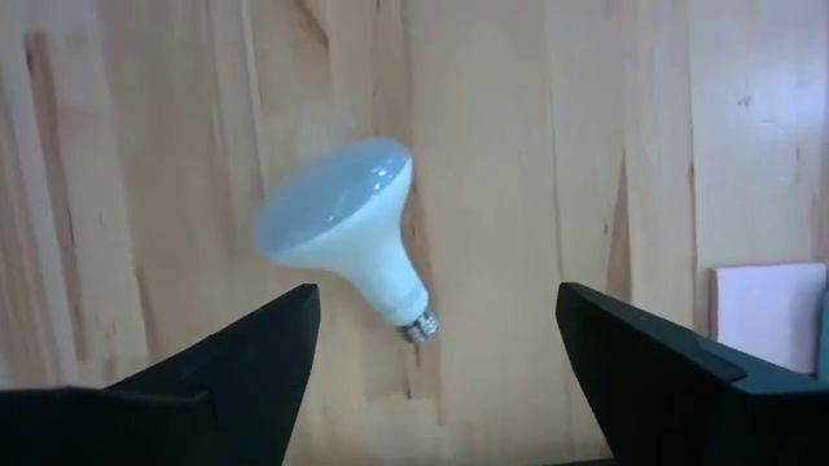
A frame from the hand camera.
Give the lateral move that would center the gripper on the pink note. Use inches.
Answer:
right: 9.0 inches
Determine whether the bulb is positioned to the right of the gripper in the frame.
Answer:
no
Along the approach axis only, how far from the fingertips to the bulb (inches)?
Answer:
3.8 inches
